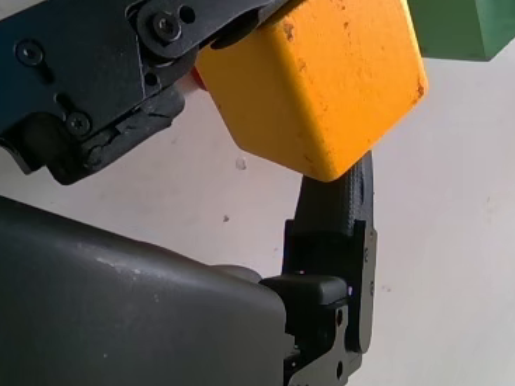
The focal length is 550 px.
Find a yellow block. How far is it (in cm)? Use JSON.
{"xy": [319, 83], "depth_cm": 12.7}
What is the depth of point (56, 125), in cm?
8.2
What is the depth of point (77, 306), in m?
0.06
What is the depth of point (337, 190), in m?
0.14
